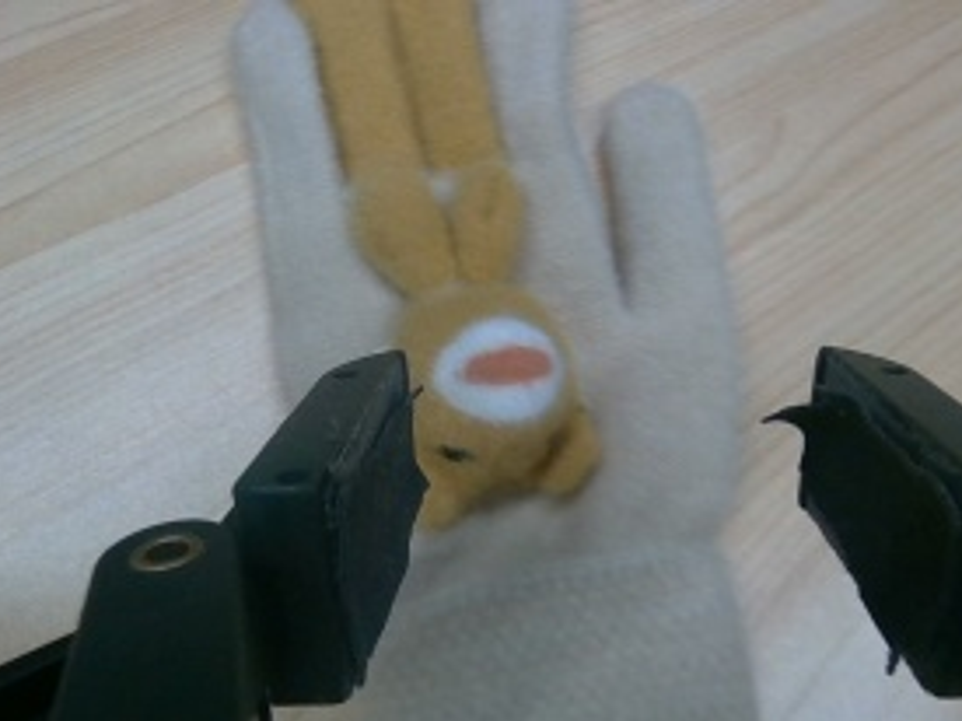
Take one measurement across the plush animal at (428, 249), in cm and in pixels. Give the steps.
True span ≈ 3.4 cm
Edge pixels: (372, 264), (522, 227)
Apparent span = √((522 - 372)² + (264 - 227)²) = 154 px
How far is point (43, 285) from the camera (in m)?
0.157
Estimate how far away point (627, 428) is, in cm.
15.6
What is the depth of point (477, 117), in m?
0.175
